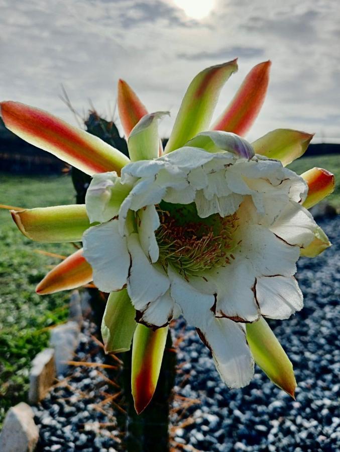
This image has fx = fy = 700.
How far from the camera would you say the flower petal at (x=214, y=329) is? Give it in centimetres. Answer in a sentence. Answer: I'd say 32.8 cm.
Need depth of the red-tipped sepal at (x=146, y=363) from the camera. Give it in centimetres. Tell me briefly. Answer: Estimated at 34.2 cm.
Depth estimate for the spot at (x=230, y=151), please. Give it in centimetres. Answer in a sentence. Answer: The depth is 31.0 cm.
How far from the camera would you say the spot at (x=198, y=91) is? Give it in centimetres. Tell me briefly. Answer: Estimated at 34.0 cm.
